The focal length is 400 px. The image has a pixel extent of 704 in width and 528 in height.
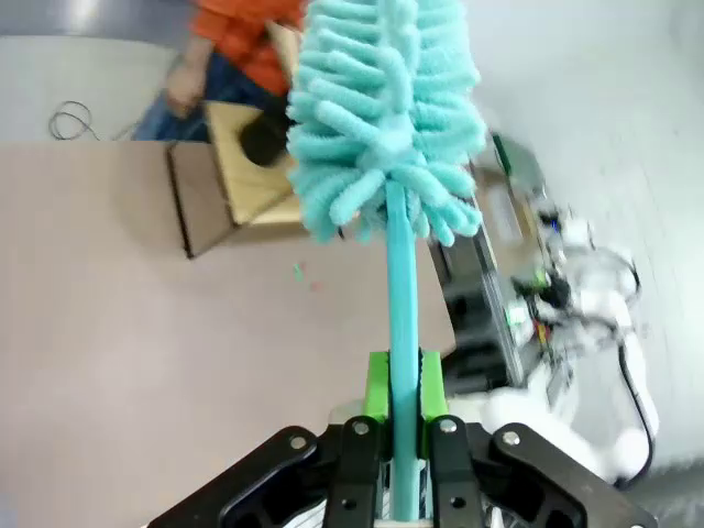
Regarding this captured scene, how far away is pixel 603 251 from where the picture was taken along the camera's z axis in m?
1.755

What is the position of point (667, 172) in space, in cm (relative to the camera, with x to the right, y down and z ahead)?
(250.5, -78.1, 241.1)

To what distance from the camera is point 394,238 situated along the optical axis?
136 mm

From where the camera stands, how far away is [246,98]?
2.987 ft

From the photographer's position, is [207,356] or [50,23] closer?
[207,356]

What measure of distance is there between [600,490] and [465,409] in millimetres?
1015

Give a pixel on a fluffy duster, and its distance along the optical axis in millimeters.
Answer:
[385,122], 128 millimeters

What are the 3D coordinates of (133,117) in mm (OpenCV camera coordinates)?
(-941, -656, 1447)

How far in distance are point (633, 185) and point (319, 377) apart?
311.9cm

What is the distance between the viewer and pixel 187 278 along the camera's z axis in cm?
62.0

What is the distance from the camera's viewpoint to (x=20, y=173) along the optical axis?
432mm

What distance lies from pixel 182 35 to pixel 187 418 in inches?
78.73

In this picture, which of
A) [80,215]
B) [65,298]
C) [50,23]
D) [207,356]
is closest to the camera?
[65,298]

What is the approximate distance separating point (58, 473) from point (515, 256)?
2.209 metres

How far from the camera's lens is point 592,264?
1789mm

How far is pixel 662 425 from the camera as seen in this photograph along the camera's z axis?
258.4 centimetres

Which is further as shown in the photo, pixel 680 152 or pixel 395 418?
pixel 680 152

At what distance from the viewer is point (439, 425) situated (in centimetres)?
10.0
